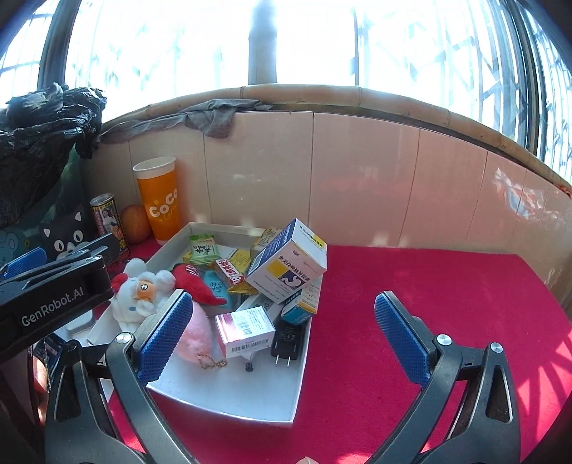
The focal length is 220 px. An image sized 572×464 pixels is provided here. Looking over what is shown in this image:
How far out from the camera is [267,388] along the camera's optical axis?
190 millimetres

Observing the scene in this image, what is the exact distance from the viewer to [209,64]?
447 millimetres

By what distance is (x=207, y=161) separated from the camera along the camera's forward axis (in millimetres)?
383

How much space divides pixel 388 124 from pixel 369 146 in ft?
0.181

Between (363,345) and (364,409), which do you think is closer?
(364,409)

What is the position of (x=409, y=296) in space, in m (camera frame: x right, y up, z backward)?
(0.203, -0.102, -0.302)

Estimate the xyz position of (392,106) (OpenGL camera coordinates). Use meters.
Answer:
(0.208, 0.241, -0.331)

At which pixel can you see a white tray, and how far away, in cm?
(229, 403), 17.1 cm

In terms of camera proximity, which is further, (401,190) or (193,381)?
(401,190)

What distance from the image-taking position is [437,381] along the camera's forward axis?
43 mm

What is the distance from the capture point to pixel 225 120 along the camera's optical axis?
0.327 metres

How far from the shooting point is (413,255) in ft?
1.317

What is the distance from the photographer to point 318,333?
257mm

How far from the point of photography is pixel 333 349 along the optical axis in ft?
0.771

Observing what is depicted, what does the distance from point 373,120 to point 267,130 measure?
18.3cm

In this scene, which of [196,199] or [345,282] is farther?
[196,199]

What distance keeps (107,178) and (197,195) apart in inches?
10.91

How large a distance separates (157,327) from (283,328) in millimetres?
186
